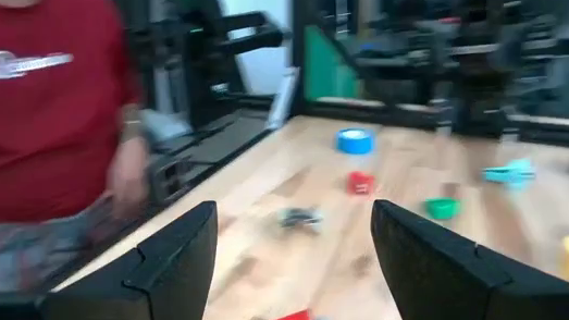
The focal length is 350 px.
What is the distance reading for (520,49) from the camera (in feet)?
1.60

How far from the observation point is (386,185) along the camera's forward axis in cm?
49.1

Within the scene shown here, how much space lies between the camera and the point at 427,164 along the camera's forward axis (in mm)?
547

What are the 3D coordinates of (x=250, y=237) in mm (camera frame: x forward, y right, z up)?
(383, -37, -85)

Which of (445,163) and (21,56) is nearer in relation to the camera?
(21,56)

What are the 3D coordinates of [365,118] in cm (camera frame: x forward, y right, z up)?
(75.0, 16.9, 8.9)

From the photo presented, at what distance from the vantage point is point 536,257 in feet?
1.16

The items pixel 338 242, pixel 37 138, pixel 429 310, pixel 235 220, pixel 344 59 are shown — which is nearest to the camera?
pixel 429 310

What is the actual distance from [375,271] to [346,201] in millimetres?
127

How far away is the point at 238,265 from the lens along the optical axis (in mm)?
343

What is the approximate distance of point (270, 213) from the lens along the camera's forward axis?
42.6 cm

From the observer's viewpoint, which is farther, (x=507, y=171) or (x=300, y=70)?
(x=300, y=70)

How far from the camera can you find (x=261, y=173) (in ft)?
1.74

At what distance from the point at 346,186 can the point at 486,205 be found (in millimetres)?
171

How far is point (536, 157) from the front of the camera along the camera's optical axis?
566 millimetres

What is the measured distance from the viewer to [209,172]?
53.0cm

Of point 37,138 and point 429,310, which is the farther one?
point 37,138

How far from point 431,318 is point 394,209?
0.03 meters

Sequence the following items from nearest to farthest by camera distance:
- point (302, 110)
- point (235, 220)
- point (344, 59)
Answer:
point (235, 220) < point (344, 59) < point (302, 110)

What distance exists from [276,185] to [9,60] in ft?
1.27

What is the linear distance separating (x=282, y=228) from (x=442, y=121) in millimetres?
451

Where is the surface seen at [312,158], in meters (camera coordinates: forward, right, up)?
(0.577, 0.046, 0.003)

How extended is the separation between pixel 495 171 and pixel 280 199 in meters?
0.31
